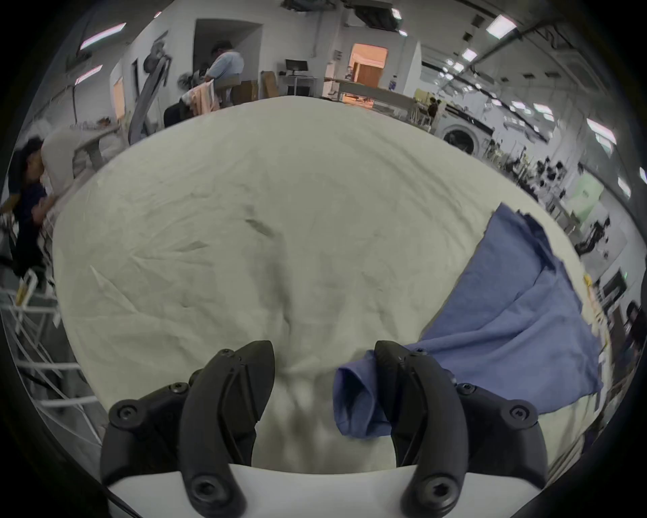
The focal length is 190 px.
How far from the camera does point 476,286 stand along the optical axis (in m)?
0.15

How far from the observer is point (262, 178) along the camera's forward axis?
20.3cm

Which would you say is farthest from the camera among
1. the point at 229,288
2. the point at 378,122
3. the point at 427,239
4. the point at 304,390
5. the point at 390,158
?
the point at 378,122

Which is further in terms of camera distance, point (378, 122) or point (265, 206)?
point (378, 122)

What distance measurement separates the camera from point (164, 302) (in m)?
0.10

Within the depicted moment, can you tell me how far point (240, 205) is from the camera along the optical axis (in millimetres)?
171

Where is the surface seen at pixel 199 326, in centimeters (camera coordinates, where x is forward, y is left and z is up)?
(10.3, 8.1, -4.4)

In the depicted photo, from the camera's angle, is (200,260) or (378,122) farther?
(378,122)

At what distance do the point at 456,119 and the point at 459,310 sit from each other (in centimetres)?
212.0

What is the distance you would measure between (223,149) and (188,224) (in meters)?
0.17

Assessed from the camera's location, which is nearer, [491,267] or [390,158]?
[491,267]

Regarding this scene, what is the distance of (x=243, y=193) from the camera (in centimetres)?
18.3

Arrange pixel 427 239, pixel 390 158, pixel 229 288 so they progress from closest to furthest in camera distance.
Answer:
pixel 229 288
pixel 427 239
pixel 390 158

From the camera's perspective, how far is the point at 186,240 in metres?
0.14

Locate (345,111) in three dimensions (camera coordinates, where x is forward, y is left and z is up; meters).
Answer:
(0.576, -0.083, 0.558)

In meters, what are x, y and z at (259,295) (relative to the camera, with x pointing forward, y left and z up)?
(0.124, 0.044, -0.025)

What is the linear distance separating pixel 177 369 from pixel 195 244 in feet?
0.33

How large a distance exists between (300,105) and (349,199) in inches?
24.01

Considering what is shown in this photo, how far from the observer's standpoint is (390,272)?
0.493 ft

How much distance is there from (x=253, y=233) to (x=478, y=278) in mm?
230

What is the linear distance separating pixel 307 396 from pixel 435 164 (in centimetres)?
48.0

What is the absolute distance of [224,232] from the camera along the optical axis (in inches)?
5.89

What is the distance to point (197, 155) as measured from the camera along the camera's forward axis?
0.754 feet
